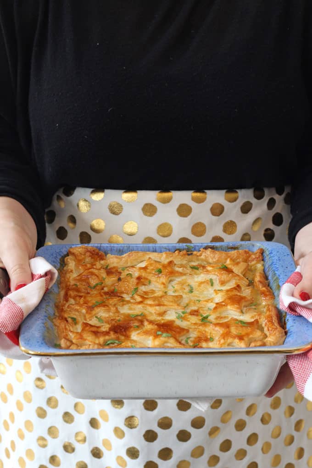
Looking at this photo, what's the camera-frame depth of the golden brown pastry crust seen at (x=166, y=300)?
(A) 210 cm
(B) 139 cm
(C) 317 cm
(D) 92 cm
D

